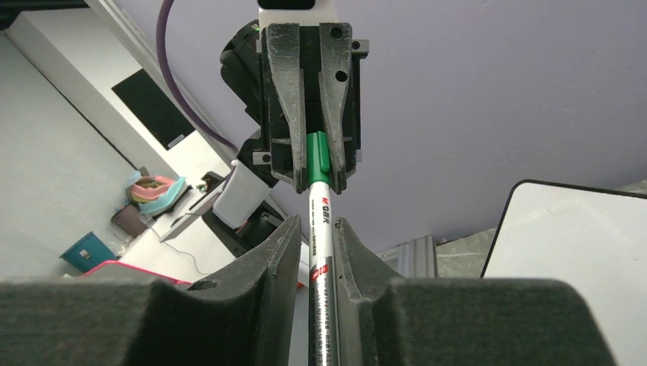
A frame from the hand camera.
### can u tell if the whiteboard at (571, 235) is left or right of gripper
right

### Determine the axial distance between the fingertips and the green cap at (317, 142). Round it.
approximately 5 centimeters

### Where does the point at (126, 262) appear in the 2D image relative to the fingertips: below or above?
below

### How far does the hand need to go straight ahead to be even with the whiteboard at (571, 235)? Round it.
approximately 14 centimeters

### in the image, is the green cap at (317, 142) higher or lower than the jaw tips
higher

